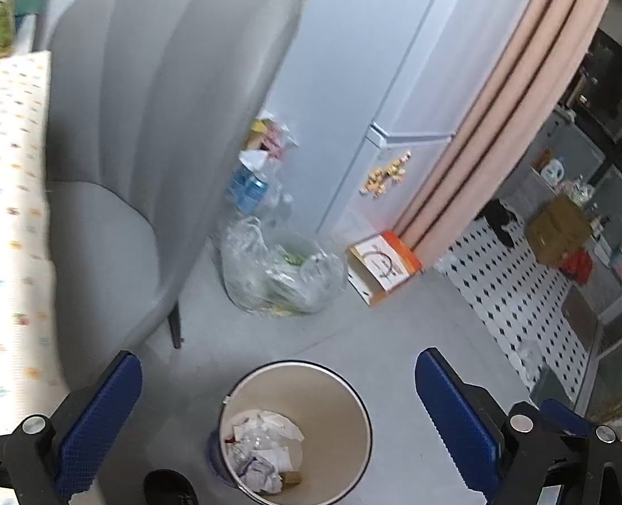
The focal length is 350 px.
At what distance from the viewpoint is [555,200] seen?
2.08 meters

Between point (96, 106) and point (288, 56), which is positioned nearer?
point (96, 106)

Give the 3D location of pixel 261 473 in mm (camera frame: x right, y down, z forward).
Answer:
(-89, 441, 580)

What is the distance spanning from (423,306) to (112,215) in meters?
1.19

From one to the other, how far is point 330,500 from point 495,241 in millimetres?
2000

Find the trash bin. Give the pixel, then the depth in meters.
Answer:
[353, 405], 0.528 meters

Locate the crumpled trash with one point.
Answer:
[262, 450]

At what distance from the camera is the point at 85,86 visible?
0.47m

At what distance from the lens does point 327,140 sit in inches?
38.29

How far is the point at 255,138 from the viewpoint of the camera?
1068 mm

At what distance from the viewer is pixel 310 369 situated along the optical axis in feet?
1.75

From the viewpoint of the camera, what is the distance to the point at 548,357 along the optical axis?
146.9 cm

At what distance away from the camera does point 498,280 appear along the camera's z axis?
1712 millimetres

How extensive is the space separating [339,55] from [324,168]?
1.134 ft

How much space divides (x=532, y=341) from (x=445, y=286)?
633mm

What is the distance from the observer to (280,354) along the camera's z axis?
99.5cm

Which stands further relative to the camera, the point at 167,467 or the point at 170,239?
the point at 167,467

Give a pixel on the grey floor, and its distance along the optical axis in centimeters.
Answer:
(417, 330), 125.5 centimeters

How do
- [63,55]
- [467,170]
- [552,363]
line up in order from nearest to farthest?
[63,55] → [467,170] → [552,363]

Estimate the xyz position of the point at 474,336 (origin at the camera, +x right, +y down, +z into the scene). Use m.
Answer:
(0.724, 0.359, 1.357)
